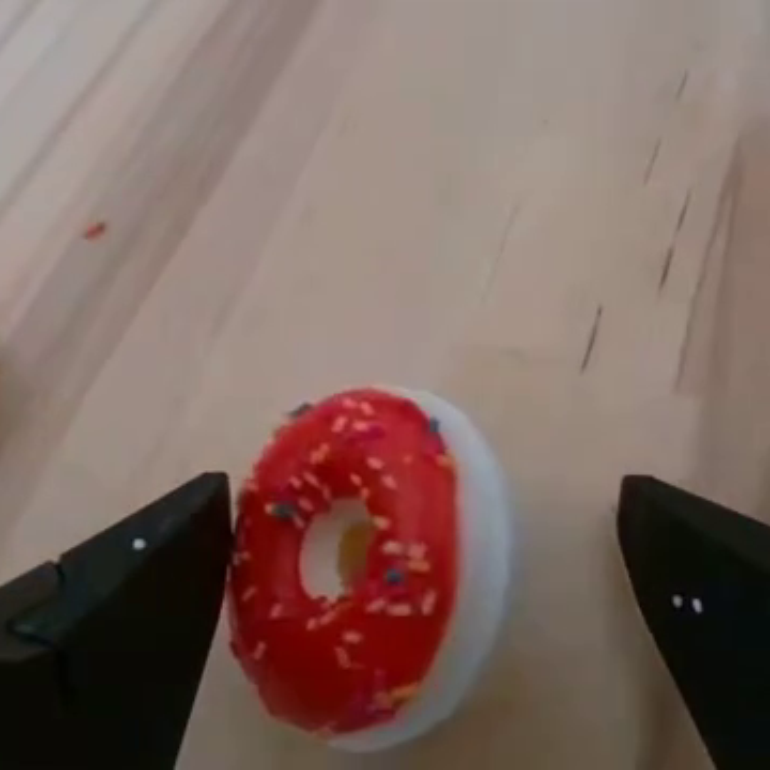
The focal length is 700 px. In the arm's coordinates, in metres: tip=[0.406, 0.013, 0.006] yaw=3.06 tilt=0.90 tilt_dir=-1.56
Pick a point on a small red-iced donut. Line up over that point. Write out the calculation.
Small red-iced donut: at (364, 640)
Spot straight below the gripper: (431, 513)
Gap right in the image ≈ -0.008 m
Gap up in the image ≈ -0.023 m
Image right, in the arm's axes = (cos(yaw), sin(yaw)) = (cos(3.06), sin(3.06)) = (-0.997, 0.082)
Image up, in the arm's axes = (-sin(yaw), cos(yaw)) = (-0.082, -0.997)
Move = gap right × image right + gap up × image up = -0.008 × (-0.997, 0.082) + (-0.023) × (-0.082, -0.997) = (0.010, 0.022) m
Goal = tip + move = (0.406, 0.013) + (0.010, 0.022) = (0.416, 0.035) m
Length of the move = √(0.010² + 0.022²) = 0.024 m
Lined up to begin with (within 0.02 m)? 0.024 ≥ 0.02, so no
